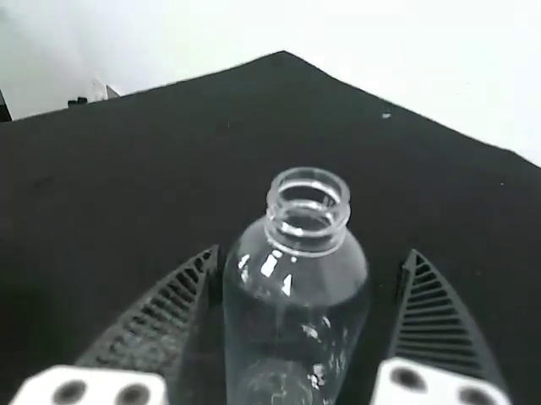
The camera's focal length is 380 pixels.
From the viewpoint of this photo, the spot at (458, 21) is 34.7 centimetres away.
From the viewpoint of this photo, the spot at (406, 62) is 40.2 centimetres away.
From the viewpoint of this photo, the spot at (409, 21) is 38.1 centimetres away.
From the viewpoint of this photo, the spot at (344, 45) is 45.0 centimetres away.
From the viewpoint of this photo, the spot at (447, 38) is 36.1 centimetres away.
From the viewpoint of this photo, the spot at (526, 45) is 31.5 centimetres away.
